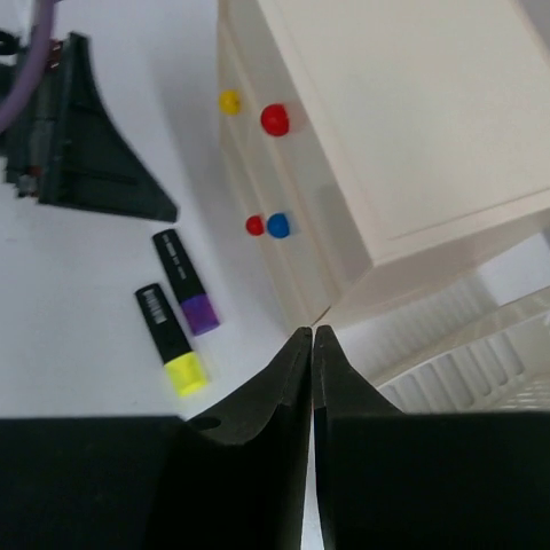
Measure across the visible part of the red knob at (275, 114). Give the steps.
True size: about 1.7 cm
Endpoints: (275, 104), (275, 135)
Size in pixels = 135 - 104 = 31 px
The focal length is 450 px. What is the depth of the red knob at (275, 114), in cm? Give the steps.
Depth = focal length * true size / size in pixels = 450 * 1.7 / 31 = 24.7 cm
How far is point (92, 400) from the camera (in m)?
0.380
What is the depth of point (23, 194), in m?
0.265
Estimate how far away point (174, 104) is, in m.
0.482
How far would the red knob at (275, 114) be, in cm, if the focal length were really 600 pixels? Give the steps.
Depth = focal length * true size / size in pixels = 600 * 1.7 / 31 = 32.9 cm
